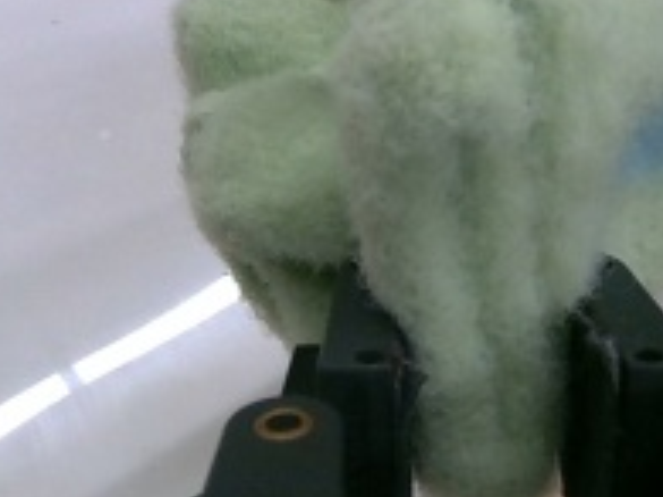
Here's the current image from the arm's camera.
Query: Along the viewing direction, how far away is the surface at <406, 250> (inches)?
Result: 3.1 in.
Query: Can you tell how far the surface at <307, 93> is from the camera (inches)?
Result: 3.5 in.
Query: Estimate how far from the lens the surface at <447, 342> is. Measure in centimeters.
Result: 8.2 cm.
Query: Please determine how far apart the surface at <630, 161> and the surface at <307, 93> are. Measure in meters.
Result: 0.041 m.
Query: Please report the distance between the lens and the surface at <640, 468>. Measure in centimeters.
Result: 7.1 cm.
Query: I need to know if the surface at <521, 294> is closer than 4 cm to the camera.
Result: Nope.
